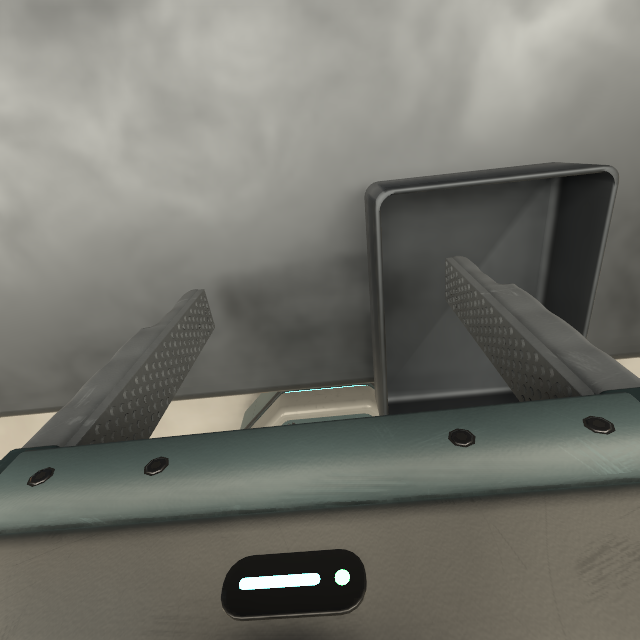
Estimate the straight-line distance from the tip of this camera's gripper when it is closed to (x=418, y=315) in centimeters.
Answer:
6.9

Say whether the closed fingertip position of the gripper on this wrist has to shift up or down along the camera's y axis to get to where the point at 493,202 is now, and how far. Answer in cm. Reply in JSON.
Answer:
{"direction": "up", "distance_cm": 5.2}

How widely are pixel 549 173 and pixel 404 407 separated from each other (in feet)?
0.528

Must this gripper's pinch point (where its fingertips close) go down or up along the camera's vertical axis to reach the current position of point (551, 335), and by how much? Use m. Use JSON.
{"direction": "down", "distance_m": 0.019}

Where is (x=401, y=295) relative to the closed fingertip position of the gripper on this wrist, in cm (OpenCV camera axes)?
(4.8, -0.1, 2.8)

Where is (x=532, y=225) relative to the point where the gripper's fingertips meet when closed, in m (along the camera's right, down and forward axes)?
(0.119, -0.040, 0.010)

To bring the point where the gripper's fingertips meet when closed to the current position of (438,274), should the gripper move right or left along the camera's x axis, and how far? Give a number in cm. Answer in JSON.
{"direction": "right", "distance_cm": 6.9}

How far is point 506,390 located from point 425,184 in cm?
16.5

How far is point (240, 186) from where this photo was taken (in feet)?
0.697

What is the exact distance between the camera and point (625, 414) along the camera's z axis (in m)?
0.069

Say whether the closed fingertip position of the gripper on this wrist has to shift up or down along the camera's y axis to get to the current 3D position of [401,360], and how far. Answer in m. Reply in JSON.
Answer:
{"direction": "down", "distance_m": 0.041}

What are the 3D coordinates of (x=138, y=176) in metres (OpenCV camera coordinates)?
(-0.100, -0.079, 0.210)

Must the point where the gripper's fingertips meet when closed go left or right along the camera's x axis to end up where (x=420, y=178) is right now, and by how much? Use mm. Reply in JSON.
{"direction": "right", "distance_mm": 50}

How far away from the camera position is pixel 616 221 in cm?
22.2

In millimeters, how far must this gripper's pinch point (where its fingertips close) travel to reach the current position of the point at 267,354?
72

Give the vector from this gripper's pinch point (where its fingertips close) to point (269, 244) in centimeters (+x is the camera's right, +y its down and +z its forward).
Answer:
(-3.3, -3.1, 1.8)

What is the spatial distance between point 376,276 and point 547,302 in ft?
0.387

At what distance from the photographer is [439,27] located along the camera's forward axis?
0.183 m

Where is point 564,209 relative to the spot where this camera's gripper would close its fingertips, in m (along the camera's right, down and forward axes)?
(0.130, -0.046, -0.001)

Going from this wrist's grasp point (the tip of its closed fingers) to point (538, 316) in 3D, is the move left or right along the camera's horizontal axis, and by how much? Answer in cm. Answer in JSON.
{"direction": "right", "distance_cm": 7.1}
